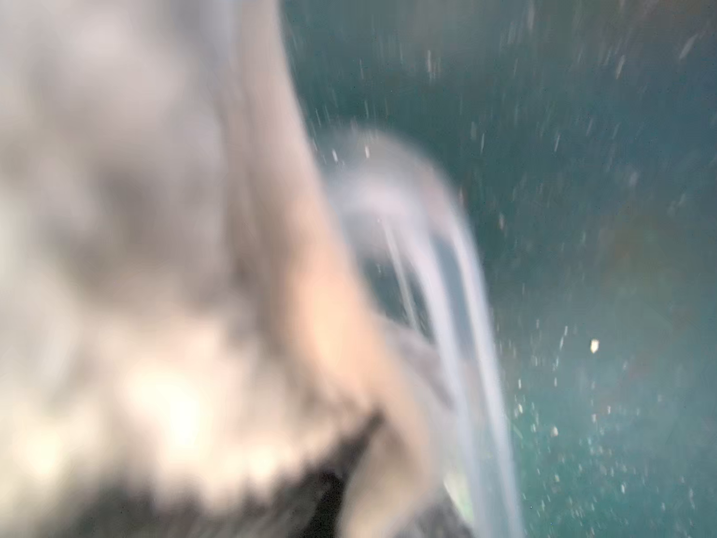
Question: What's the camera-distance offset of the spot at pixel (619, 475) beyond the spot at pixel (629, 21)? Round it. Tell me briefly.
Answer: by 0.03 metres

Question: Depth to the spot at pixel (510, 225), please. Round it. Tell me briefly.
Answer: It's roughly 0.13 metres from the lens.

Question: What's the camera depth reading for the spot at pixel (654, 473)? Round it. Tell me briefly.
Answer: Its depth is about 0.14 metres.

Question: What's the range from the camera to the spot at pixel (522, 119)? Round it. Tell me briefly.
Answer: Estimated at 0.12 metres.

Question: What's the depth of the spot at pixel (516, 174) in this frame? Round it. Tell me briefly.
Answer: It's about 0.12 metres away.

